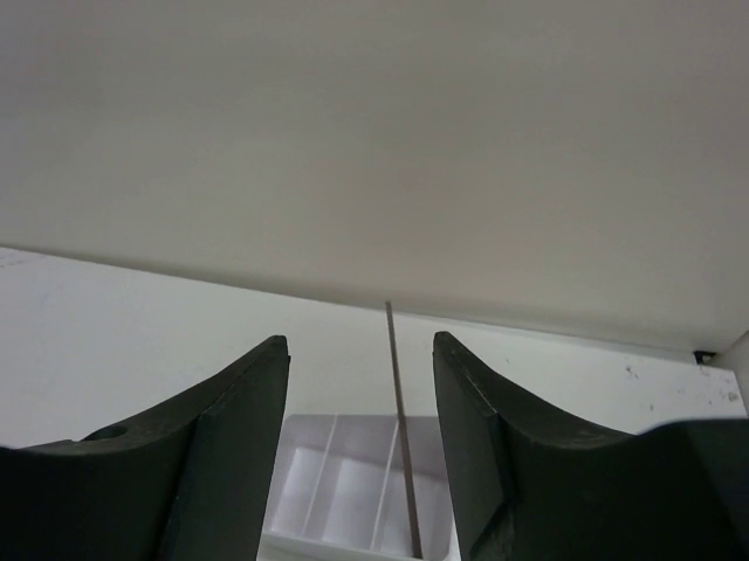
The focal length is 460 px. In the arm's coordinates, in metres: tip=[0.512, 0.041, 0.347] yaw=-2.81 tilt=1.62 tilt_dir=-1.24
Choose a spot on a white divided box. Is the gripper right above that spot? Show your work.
White divided box: pixel (336, 497)
Going straight down, the gripper lands: below the picture
Offset right in the picture ≈ -0.031 m
Offset up in the picture ≈ 0.053 m
Picture right, in the arm's axes = (cos(yaw), sin(yaw)) = (cos(-2.81), sin(-2.81)) = (-0.946, -0.326)
Picture up, in the arm's axes = (-sin(yaw), cos(yaw)) = (0.326, -0.946)
Move = offset right * picture right + offset up * picture up = -0.031 * (-0.946, -0.326) + 0.053 * (0.326, -0.946) = (0.047, -0.040) m
Target = tip + move = (0.512, 0.041) + (0.047, -0.040) = (0.559, 0.001) m
Length of the move = sqrt(0.047^2 + (-0.040)^2) = 0.062 m
Lined up (within 0.02 m)? 0.062 >= 0.02, so no
